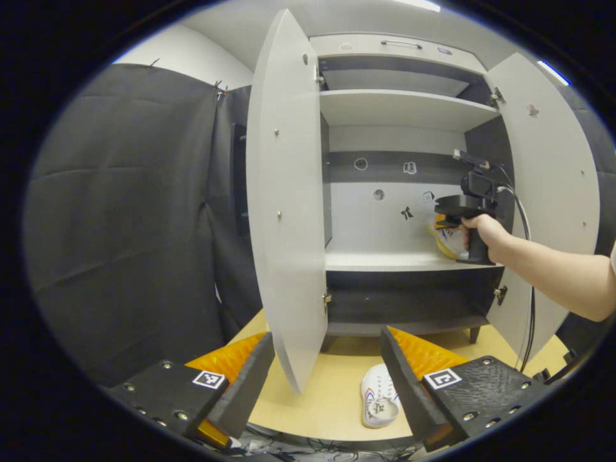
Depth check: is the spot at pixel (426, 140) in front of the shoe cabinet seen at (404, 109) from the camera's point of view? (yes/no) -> No
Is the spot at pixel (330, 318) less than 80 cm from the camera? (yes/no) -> Yes
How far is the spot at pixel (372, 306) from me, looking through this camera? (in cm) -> ~53 cm
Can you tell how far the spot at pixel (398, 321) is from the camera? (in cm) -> ~44 cm
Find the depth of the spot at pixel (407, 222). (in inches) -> ~23 in
